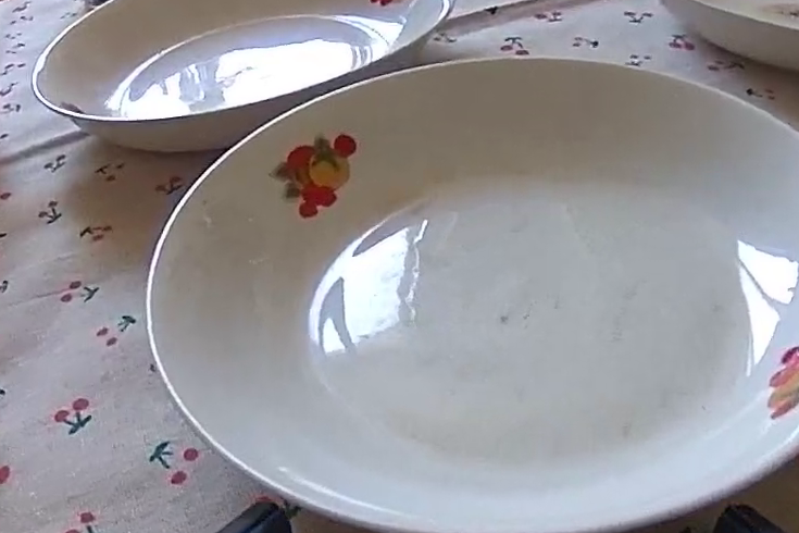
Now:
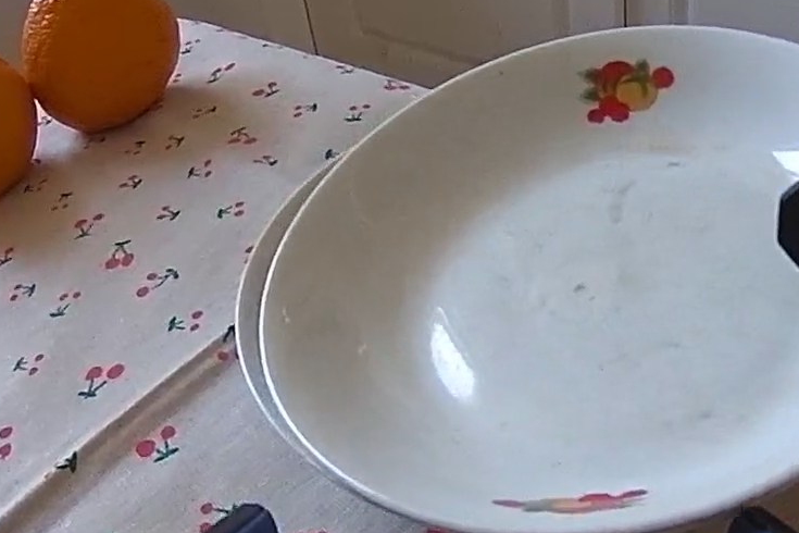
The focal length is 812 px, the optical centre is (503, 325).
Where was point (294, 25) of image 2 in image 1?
out of view
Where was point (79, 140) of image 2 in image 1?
out of view
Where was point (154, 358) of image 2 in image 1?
out of view
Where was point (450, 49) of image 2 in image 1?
hidden
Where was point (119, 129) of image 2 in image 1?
out of view
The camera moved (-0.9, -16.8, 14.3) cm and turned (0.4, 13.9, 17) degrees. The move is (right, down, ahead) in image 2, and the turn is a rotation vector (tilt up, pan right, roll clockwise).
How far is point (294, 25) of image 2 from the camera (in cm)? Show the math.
Same point in image 1: out of view, so can't triangulate
Depth ~ 130.2 cm
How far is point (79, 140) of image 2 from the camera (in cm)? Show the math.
Same point in image 1: out of view, so can't triangulate
Depth ~ 36.4 cm
